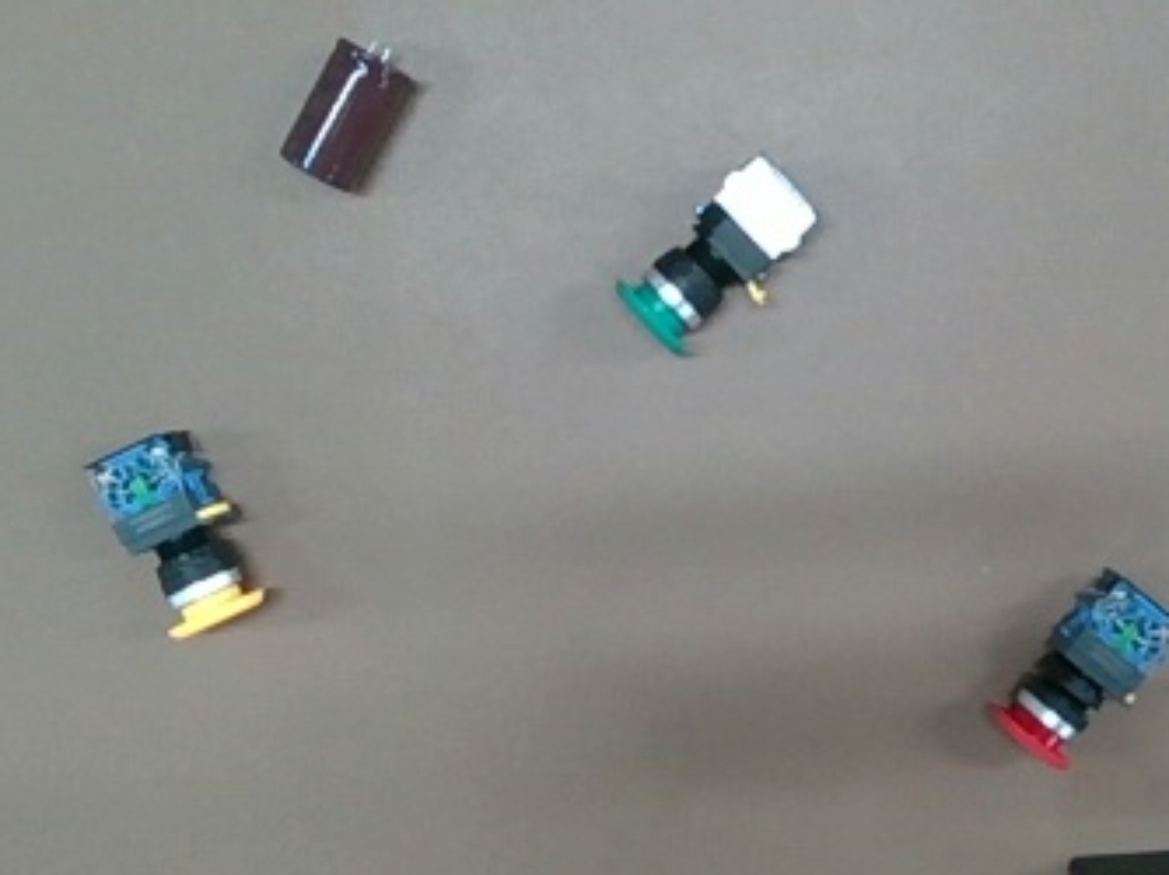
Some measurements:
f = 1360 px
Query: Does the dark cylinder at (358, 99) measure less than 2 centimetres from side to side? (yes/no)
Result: no
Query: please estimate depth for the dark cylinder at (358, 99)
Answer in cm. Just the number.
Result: 50.8
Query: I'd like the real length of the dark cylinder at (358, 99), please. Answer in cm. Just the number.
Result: 5.3
